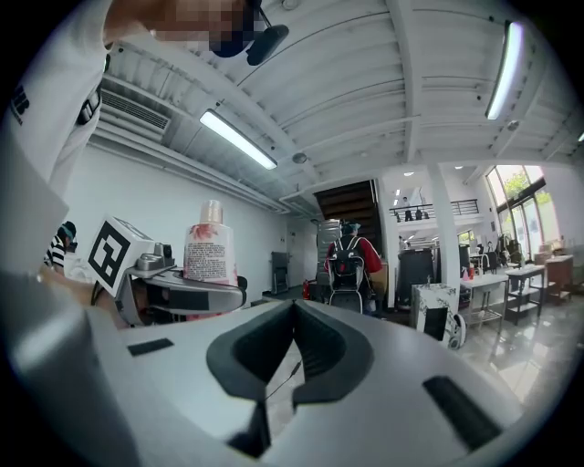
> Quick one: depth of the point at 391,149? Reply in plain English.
The scene depth at the point at 391,149 is 5.9 feet.
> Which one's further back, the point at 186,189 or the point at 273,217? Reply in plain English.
Between the point at 186,189 and the point at 273,217, the greater distance from the camera belongs to the point at 273,217.
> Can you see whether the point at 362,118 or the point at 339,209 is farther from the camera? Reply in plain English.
Seen from the camera, of the point at 362,118 and the point at 339,209 the further one is the point at 339,209.
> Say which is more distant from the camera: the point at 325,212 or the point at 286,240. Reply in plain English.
Between the point at 325,212 and the point at 286,240, the one lying at greater depth is the point at 286,240.
